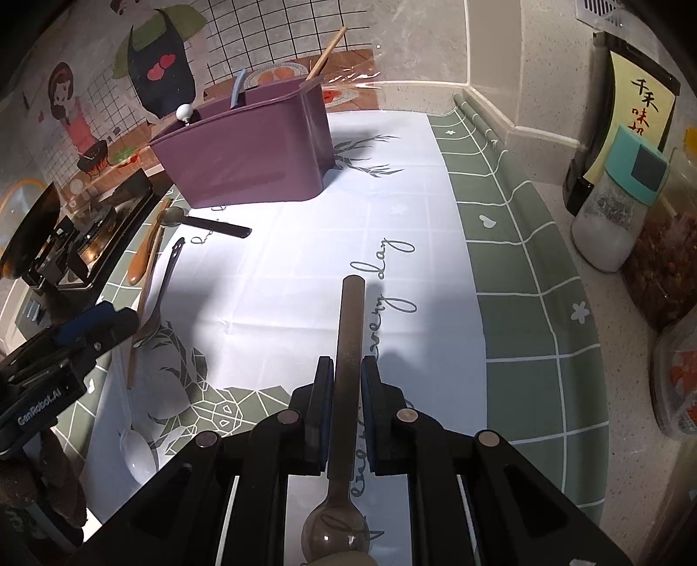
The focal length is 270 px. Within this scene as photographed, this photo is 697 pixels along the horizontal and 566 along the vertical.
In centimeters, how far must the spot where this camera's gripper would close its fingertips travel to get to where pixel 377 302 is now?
5.3

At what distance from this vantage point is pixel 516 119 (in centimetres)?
18.5

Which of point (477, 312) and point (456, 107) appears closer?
point (477, 312)

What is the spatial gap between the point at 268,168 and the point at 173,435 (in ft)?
0.747

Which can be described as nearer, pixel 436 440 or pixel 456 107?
pixel 436 440

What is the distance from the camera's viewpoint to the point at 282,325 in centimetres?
16.9

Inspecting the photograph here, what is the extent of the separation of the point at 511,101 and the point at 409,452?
310 millimetres

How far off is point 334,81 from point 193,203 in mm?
290

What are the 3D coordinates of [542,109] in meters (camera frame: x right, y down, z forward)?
(0.194, -0.186, 0.163)

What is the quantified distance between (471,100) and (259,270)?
350 millimetres

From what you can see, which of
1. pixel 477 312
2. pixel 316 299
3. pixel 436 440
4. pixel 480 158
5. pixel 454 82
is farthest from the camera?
pixel 454 82

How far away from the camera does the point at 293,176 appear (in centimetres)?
22.0

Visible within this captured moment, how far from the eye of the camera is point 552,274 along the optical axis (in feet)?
0.473

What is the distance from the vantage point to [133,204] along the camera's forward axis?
12.89 inches

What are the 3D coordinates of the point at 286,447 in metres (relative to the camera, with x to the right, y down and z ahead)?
(-0.017, 0.042, 0.065)

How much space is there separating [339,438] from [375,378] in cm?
3.7

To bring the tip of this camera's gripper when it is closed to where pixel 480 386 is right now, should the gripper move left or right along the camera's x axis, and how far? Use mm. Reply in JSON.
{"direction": "right", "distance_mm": 70}

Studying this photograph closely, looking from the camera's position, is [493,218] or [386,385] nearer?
[386,385]

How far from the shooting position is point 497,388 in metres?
0.123

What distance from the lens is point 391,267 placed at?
18.1 centimetres

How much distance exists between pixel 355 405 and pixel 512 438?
0.087 m

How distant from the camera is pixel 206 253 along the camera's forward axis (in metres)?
0.225

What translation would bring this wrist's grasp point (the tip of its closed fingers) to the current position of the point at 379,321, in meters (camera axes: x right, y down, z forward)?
(0.018, -0.021, 0.030)

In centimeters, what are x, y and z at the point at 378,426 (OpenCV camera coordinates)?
(0.9, 3.8, 7.1)

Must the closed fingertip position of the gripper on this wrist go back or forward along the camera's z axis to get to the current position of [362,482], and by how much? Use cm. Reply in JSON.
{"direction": "back", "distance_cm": 1.9}

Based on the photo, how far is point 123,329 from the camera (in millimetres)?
125

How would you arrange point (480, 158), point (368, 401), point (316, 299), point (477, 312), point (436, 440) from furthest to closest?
point (480, 158)
point (316, 299)
point (477, 312)
point (368, 401)
point (436, 440)
